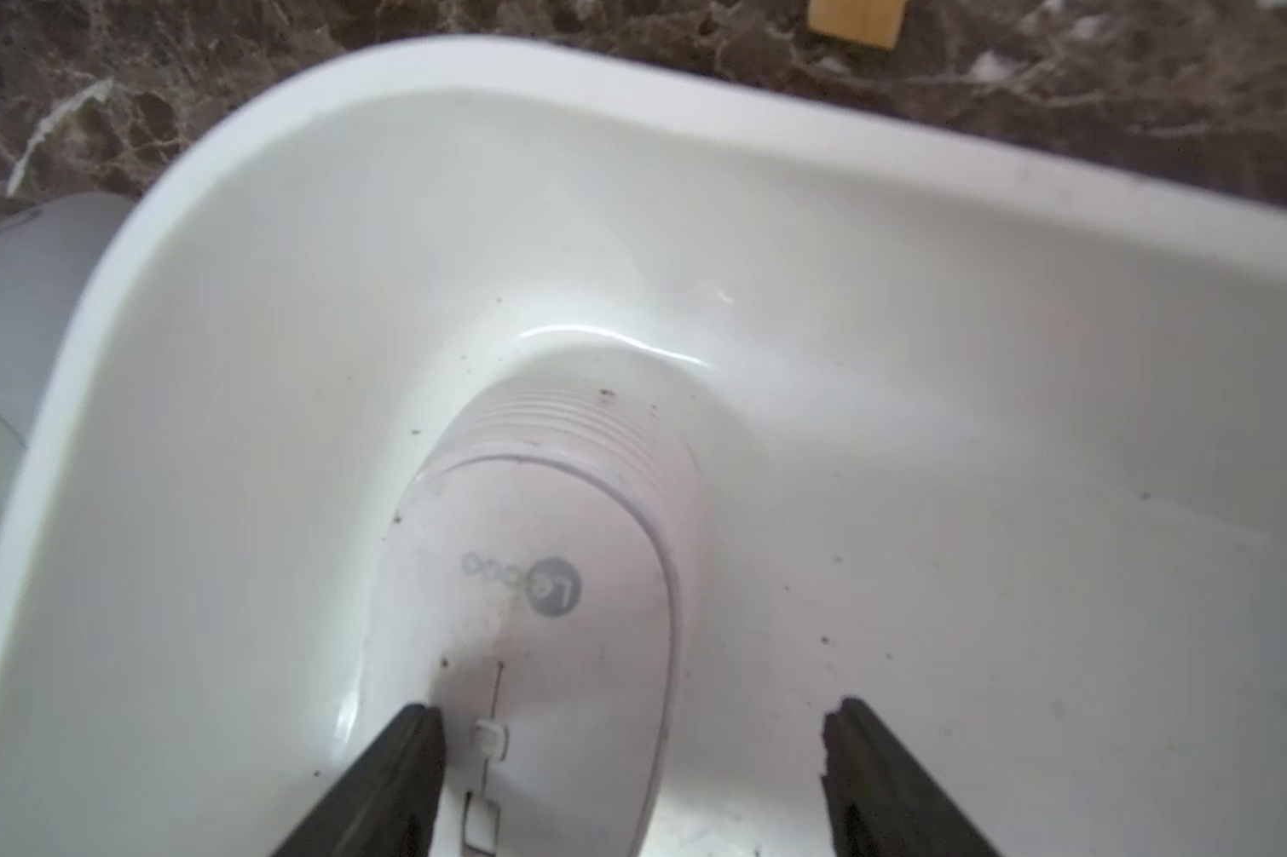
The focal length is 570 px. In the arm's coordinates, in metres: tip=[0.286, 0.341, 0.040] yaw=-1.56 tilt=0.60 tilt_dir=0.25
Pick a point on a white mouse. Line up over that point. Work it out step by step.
White mouse: at (542, 605)
Going straight down, the gripper lands at: (629, 737)
Gap right in the picture: about -0.014 m
Gap up in the picture: about 0.021 m
Picture right, in the arm's axes = (cos(yaw), sin(yaw)) = (cos(-1.56), sin(-1.56)) = (0.011, -1.000)
Picture up, in the arm's axes = (-sin(yaw), cos(yaw)) = (1.000, 0.011)
Move = gap right * picture right + gap up * picture up = -0.014 * (0.011, -1.000) + 0.021 * (1.000, 0.011) = (0.021, 0.014) m
Goal = tip + move = (0.286, 0.341) + (0.021, 0.014) = (0.307, 0.355) m
Length of the move = sqrt(0.021^2 + 0.014^2) = 0.025 m
Lined up to begin with (within 0.02 m)? 0.025 >= 0.02, so no
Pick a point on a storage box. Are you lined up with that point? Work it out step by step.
Storage box: at (239, 268)
Going straight down, the gripper lands at: (629, 737)
Gap right in the picture: about -0.050 m
Gap up in the picture: about 0.067 m
Picture right, in the arm's axes = (cos(yaw), sin(yaw)) = (cos(-1.56), sin(-1.56)) = (0.011, -1.000)
Picture up, in the arm's axes = (-sin(yaw), cos(yaw)) = (1.000, 0.011)
Move = gap right * picture right + gap up * picture up = -0.050 * (0.011, -1.000) + 0.067 * (1.000, 0.011) = (0.066, 0.051) m
Goal = tip + move = (0.286, 0.341) + (0.066, 0.051) = (0.352, 0.392) m
Length of the move = sqrt(0.066^2 + 0.051^2) = 0.083 m
Lined up (within 0.02 m)? 0.083 >= 0.02, so no
